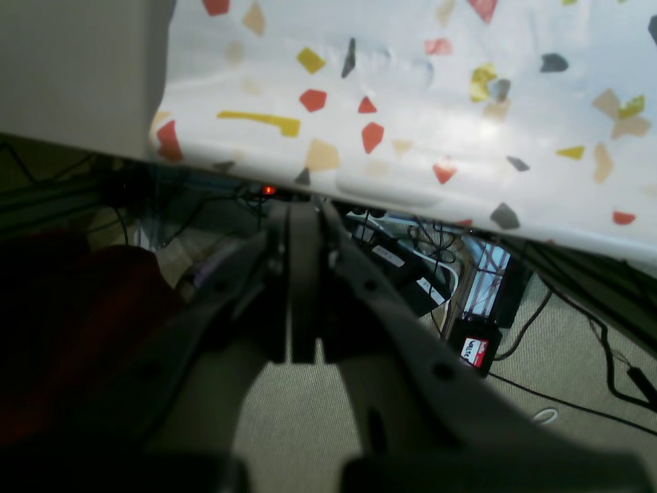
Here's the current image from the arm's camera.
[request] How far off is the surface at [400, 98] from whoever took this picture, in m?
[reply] Approximately 0.134m
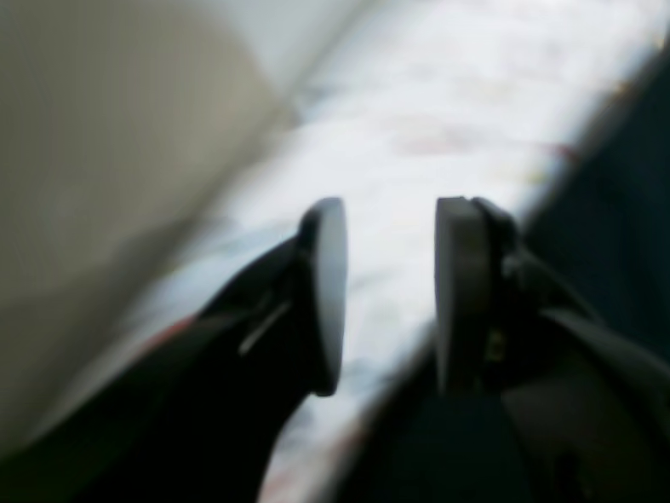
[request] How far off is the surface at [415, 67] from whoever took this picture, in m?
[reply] Approximately 0.178m
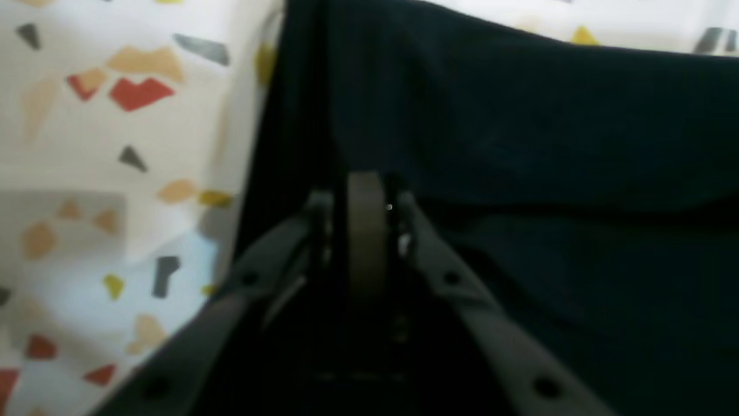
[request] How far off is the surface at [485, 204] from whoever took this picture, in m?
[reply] Approximately 0.150m
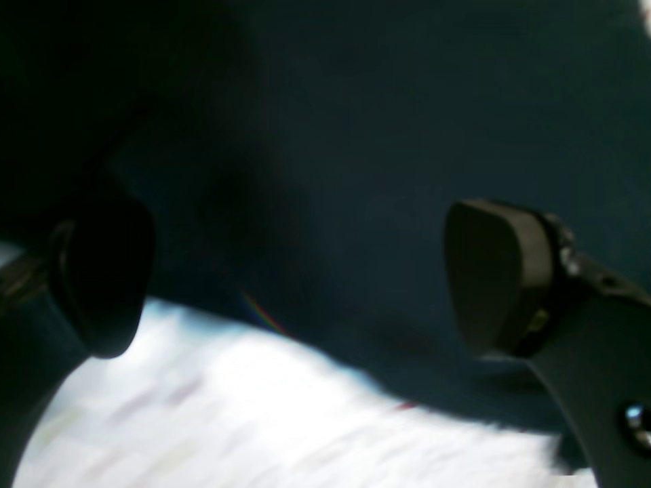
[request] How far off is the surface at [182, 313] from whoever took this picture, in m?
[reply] Approximately 0.158m
